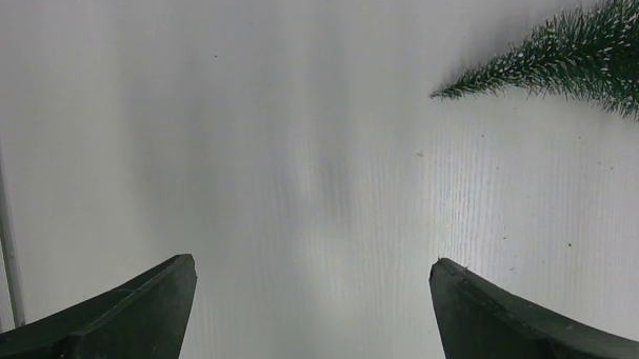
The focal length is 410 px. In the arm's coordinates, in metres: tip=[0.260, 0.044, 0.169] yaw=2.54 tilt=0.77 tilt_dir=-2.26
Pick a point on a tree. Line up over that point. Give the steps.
Tree: at (581, 55)
Going straight down, the gripper lands at: (295, 221)
Error right in the picture ≈ 0.196 m
Error up in the picture ≈ 0.114 m
Picture right, in the arm's axes = (cos(yaw), sin(yaw)) = (cos(2.54), sin(2.54)) = (-0.824, 0.566)
Picture up, in the arm's axes = (-sin(yaw), cos(yaw)) = (-0.566, -0.824)
Move = error right × picture right + error up × picture up = 0.196 × (-0.824, 0.566) + 0.114 × (-0.566, -0.824) = (-0.226, 0.017) m
New position = tip + move = (0.260, 0.044) + (-0.226, 0.017) = (0.034, 0.061) m
Length of the move = √((-0.226)² + 0.017²) = 0.227 m
Already lined up (within 0.02 m)? 0.227 ≥ 0.02, so no
